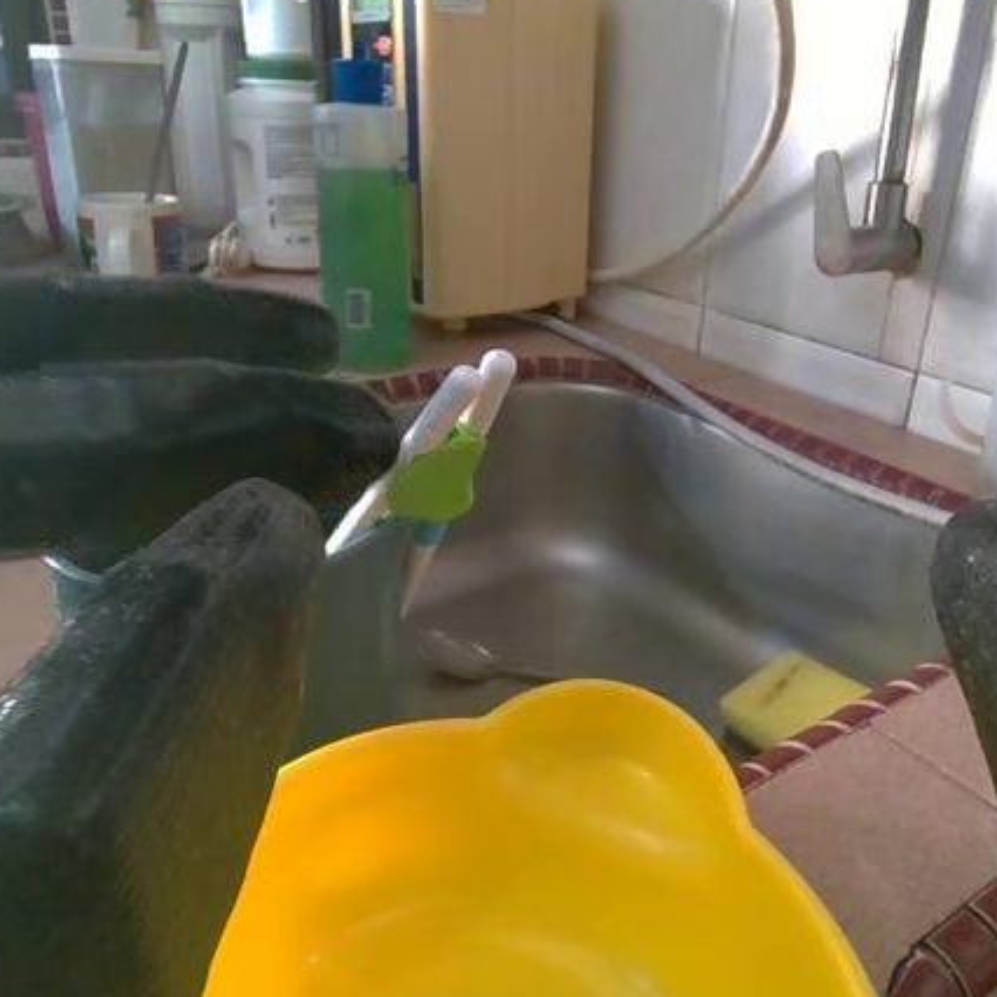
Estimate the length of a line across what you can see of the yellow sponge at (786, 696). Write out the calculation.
Physical span ≈ 7.2 cm
Endpoints: (731, 728), (832, 670)
Span in pixels = √((832 - 731)² + (728 - 670)²) = 116 px
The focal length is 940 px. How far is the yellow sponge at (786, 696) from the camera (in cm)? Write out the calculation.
Depth = focal length · physical span / span in pixels = 940 · 7.2 / 116 = 58.3 cm
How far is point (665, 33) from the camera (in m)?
0.701
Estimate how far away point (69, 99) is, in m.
0.855
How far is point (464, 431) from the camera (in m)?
0.208
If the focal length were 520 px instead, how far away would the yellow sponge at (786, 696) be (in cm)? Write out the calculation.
Depth = focal length · physical span / span in pixels = 520 · 7.2 / 116 = 32.3 cm
